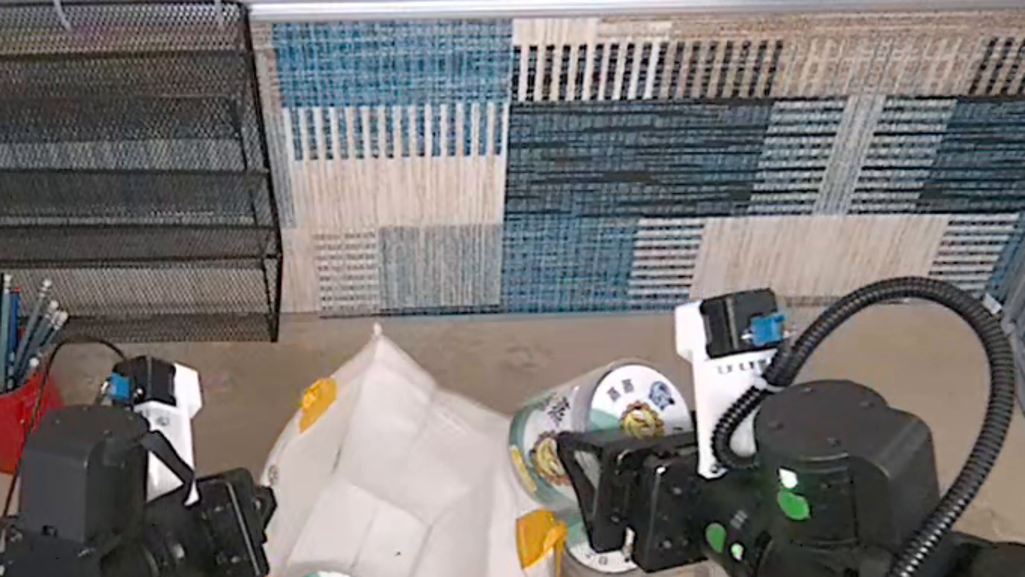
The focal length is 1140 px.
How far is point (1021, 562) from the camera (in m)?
0.487
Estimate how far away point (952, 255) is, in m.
1.223
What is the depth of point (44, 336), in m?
1.043
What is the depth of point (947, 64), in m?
1.046
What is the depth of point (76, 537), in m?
0.567
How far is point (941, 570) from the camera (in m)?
0.510
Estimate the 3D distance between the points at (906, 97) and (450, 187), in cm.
43.9
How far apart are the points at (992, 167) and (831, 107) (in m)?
0.191
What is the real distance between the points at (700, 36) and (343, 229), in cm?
39.5
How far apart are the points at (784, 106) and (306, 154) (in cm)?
46.0
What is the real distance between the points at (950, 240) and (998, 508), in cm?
30.7
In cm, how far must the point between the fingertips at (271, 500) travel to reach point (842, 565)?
40.5
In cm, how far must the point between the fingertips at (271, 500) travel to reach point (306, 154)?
46.2
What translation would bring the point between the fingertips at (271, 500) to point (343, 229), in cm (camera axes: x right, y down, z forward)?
2.0, -25.7, 40.2
